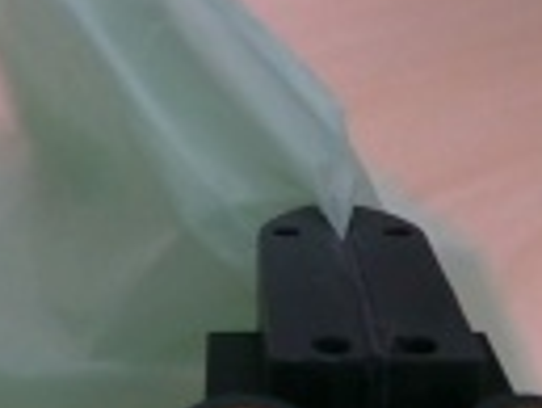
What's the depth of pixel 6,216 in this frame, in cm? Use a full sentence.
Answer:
The distance between the lens and pixel 6,216 is 20.5 centimetres.
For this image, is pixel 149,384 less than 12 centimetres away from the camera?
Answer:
No.
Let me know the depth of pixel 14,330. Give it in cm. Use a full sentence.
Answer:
Measured from the camera, pixel 14,330 is 17.8 centimetres away.
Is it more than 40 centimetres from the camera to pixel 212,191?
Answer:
No.
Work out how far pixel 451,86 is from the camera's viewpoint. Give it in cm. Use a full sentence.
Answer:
Pixel 451,86 appears at a camera distance of 27.3 centimetres.
